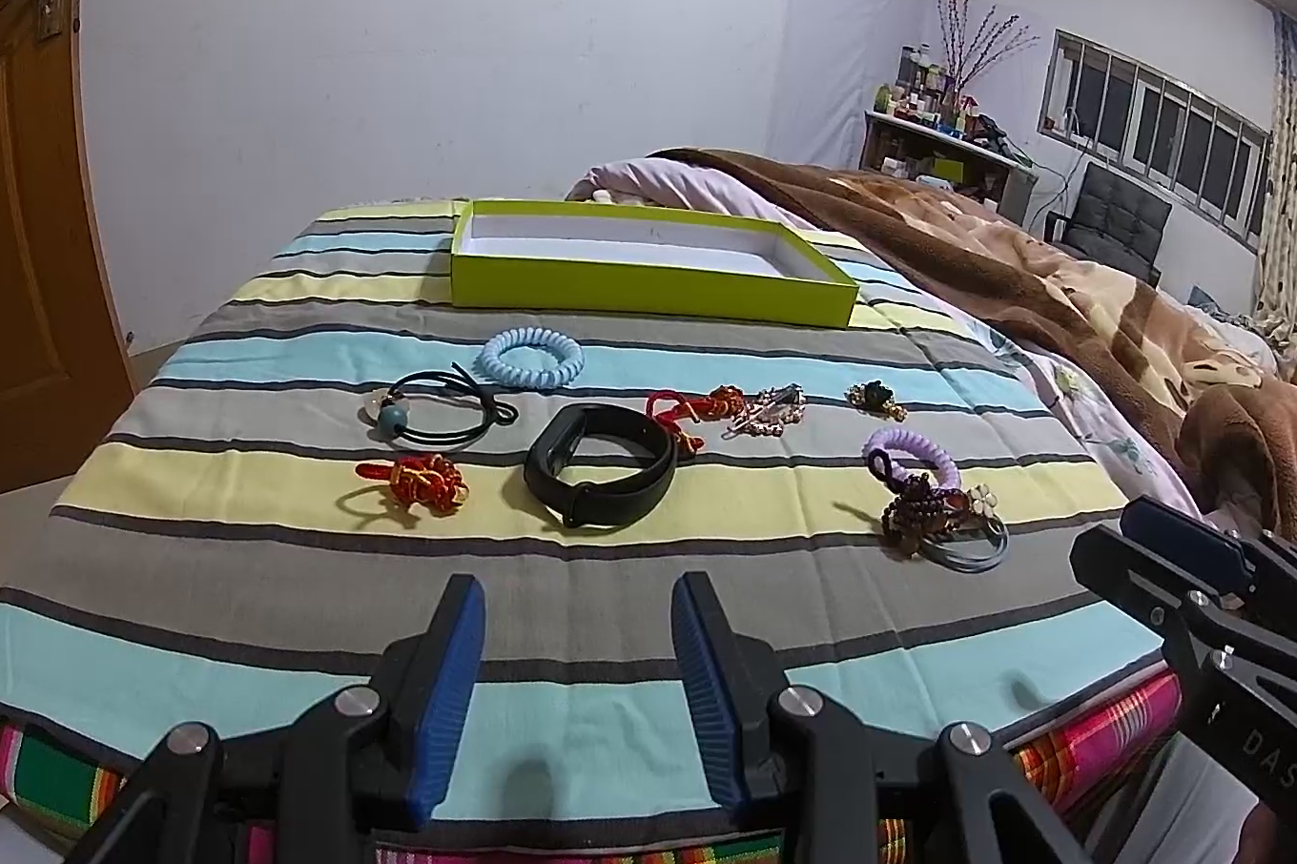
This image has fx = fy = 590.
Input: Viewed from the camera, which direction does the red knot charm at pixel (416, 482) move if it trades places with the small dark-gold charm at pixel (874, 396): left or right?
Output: right
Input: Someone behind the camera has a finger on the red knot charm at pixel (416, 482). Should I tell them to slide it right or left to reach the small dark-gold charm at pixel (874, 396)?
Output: right
